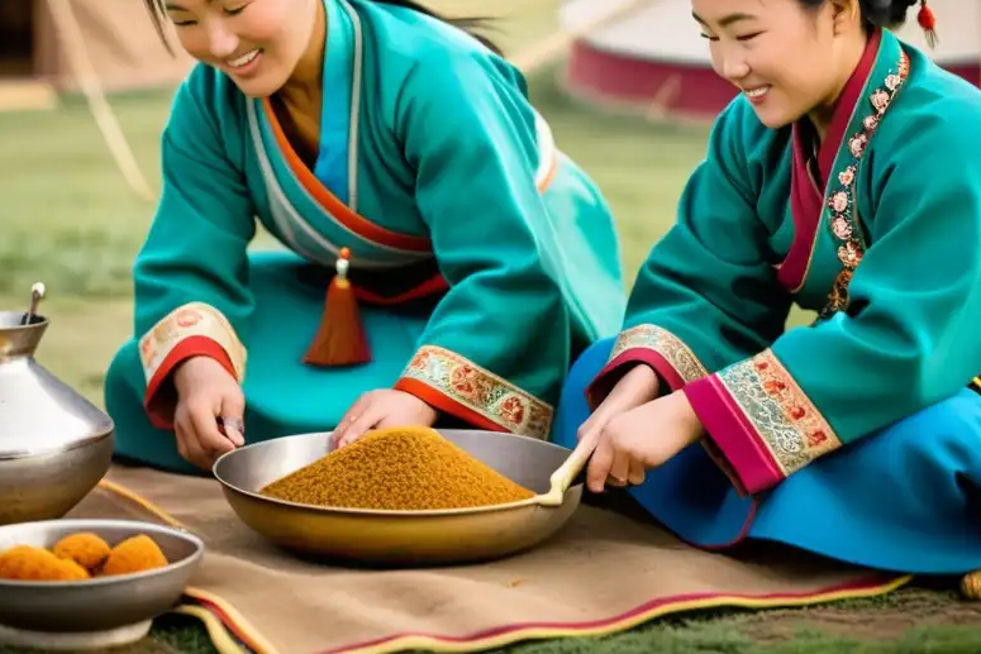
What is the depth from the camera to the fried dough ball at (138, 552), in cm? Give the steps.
Edges: (99, 572), (166, 556)
True size across the line of sight ≈ 7.6 cm
Apparent size = √((166 − 99)² + (572 − 556)²) = 69 px
Focal length ≈ 1850 px
Distance = focal length × true size ÷ apparent size = 1850 × 7.6 ÷ 69 = 203.8 cm
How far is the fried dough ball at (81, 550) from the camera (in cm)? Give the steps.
Edges: (57, 540), (103, 565)
True size across the line of sight ≈ 5.8 cm
Apparent size = √((103 − 57)² + (565 − 540)²) = 52 px
Distance = focal length × true size ÷ apparent size = 1850 × 5.8 ÷ 52 = 206.3 cm
